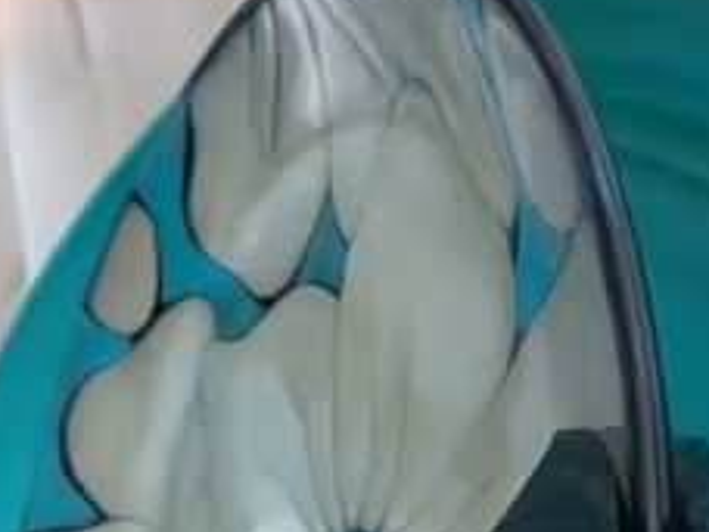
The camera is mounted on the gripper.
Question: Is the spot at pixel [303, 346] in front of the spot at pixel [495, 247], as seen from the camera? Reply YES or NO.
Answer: NO.

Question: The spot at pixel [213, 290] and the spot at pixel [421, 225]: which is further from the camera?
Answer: It's the spot at pixel [213, 290].

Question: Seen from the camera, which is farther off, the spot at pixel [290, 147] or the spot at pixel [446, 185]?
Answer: The spot at pixel [290, 147], I'd say.

